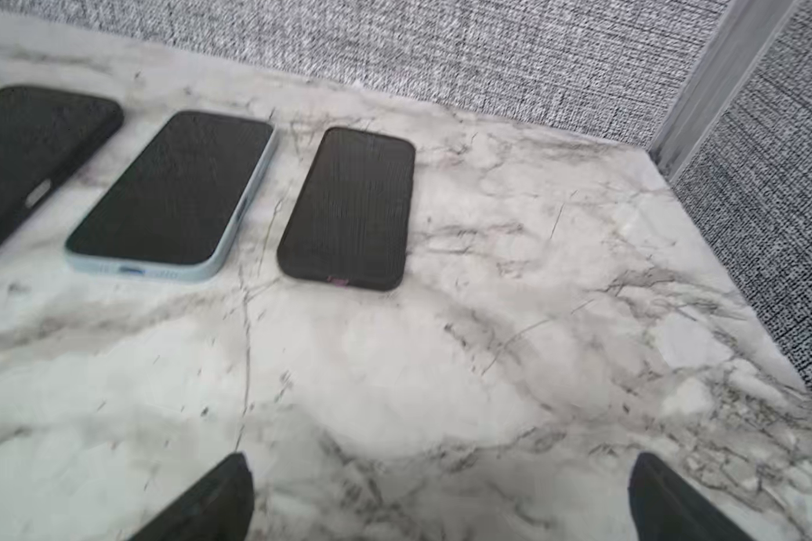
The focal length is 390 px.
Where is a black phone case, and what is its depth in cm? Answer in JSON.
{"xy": [345, 236], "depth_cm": 24.9}
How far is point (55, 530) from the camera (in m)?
0.133
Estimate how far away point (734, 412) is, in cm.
22.6
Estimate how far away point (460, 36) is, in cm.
41.3
